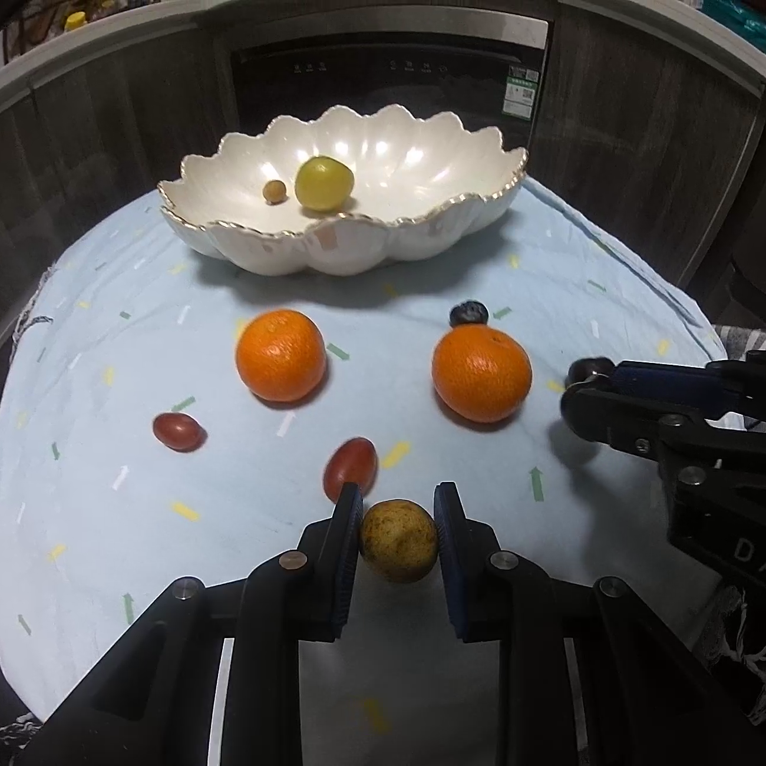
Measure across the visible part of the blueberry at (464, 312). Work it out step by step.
Actual size ≈ 2.1 cm
Edge pixels: (449, 314), (487, 311)
Size in the image = √((487 - 449)² + (314 - 311)²) = 38 px
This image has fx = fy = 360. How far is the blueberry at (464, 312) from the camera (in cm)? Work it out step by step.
Distance = focal length · actual size / size in the image = 360 · 2.1 / 38 = 19.9 cm
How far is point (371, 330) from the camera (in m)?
0.198
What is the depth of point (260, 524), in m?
0.138
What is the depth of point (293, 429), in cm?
16.4
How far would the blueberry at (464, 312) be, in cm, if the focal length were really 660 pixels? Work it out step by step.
Distance = focal length · actual size / size in the image = 660 · 2.1 / 38 = 36.5 cm
